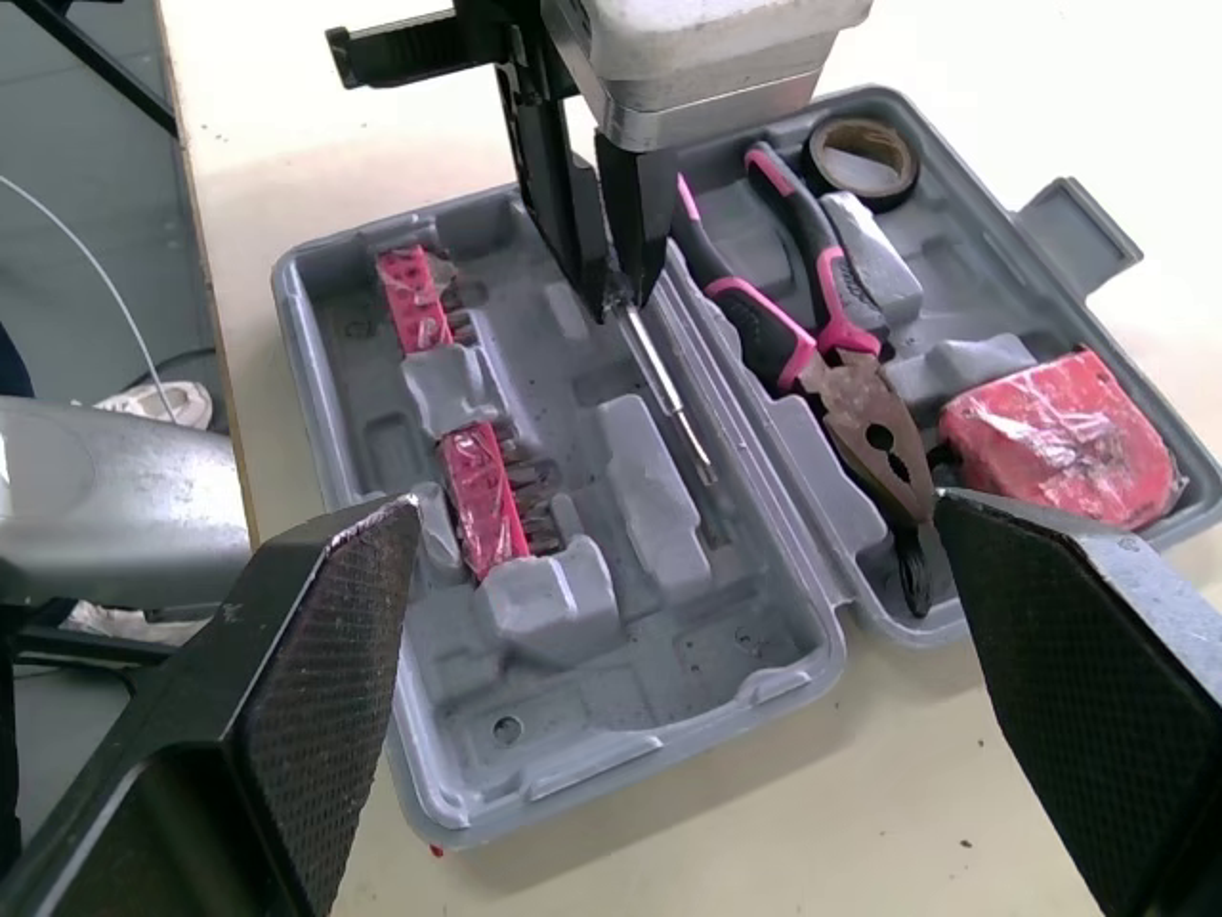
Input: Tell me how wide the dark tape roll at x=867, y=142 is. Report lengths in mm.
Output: 43 mm.
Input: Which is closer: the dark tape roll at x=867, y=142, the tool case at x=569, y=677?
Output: The tool case.
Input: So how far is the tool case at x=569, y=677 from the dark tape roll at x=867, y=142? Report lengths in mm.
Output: 229 mm.
